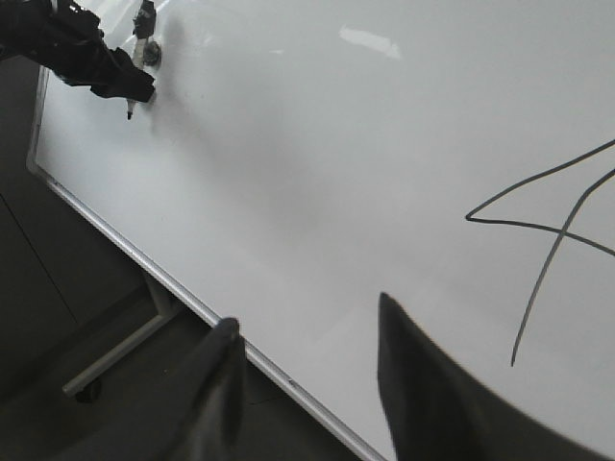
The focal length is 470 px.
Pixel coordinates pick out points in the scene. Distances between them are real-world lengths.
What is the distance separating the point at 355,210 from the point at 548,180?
15.7cm

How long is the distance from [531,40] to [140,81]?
1.331 feet

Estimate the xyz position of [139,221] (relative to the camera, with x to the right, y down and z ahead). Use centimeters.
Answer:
(-21.5, 0.2, 62.0)

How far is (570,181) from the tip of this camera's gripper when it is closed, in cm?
28.4

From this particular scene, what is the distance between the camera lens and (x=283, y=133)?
0.468 meters

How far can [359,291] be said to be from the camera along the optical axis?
1.419 feet

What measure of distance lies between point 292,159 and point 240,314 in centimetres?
18.5

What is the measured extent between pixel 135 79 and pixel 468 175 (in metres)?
0.380

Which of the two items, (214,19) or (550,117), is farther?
(214,19)

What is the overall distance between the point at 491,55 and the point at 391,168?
4.46 inches

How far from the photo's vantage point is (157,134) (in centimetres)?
58.0

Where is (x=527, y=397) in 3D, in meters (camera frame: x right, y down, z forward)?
(0.166, 0.132, 0.356)

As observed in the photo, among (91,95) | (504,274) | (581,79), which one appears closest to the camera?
(581,79)

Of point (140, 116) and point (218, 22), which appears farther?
point (140, 116)

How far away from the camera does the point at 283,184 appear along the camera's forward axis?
0.473 meters

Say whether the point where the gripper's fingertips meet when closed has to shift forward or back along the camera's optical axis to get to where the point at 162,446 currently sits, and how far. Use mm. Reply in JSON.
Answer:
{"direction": "back", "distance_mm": 52}

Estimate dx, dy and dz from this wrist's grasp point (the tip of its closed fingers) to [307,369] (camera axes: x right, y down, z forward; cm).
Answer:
(0.1, 11.9, 36.1)

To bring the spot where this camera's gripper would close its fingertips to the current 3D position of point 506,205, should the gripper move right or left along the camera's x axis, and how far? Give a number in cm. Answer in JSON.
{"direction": "right", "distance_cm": 14.7}

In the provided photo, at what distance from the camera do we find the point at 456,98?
14.47 inches

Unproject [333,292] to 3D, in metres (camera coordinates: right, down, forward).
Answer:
(0.028, 0.069, 0.450)

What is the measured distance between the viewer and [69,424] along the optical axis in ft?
3.860

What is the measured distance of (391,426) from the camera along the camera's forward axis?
0.344 ft

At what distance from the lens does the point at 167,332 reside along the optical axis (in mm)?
1344

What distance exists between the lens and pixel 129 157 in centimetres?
61.8

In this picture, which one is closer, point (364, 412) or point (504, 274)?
point (504, 274)

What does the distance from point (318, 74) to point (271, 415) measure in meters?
0.925

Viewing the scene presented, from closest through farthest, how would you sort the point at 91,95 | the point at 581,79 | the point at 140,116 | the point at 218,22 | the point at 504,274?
the point at 581,79
the point at 504,274
the point at 218,22
the point at 140,116
the point at 91,95
